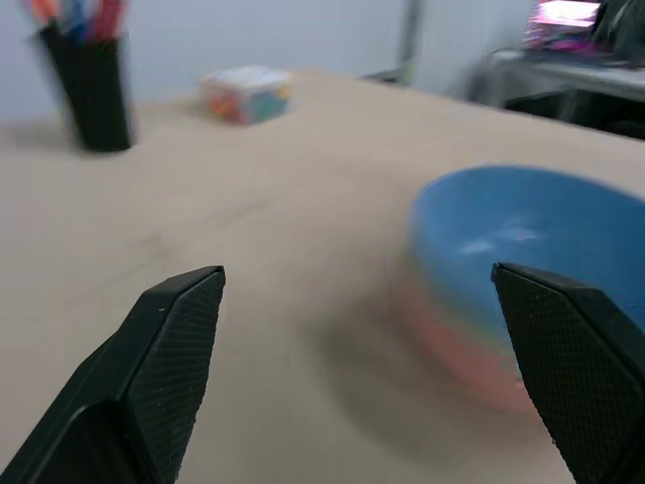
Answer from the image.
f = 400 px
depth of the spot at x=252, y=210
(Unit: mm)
363 millimetres
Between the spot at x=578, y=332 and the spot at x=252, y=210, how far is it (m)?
0.317 metres
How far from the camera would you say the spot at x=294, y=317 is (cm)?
25.0 centimetres
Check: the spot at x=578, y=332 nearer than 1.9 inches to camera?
no
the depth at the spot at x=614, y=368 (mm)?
61 millimetres
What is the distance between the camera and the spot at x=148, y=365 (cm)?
6.2 centimetres
